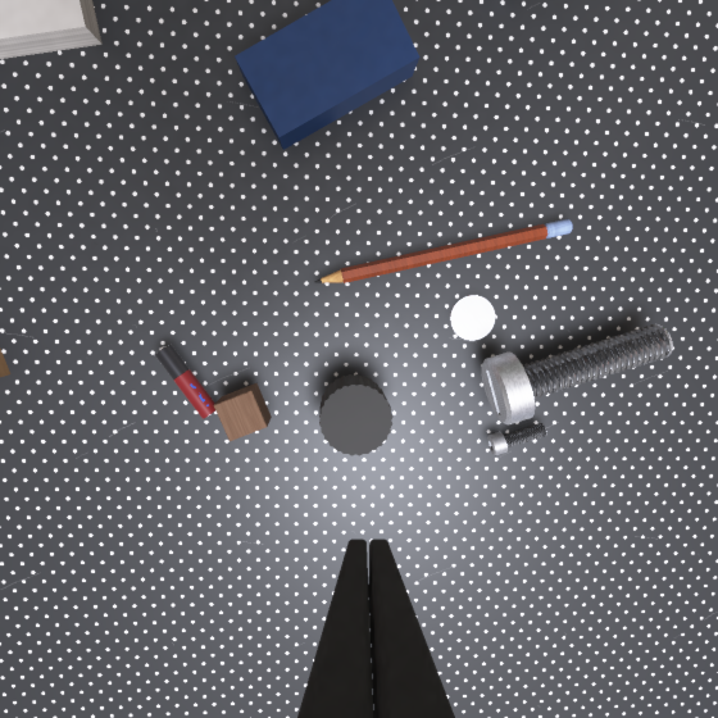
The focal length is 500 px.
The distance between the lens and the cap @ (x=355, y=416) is 10.3 inches.
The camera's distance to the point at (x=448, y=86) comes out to 10.6 inches.
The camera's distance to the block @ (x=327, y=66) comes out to 9.5 inches.
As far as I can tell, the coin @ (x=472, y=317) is 11.2 inches from the camera.
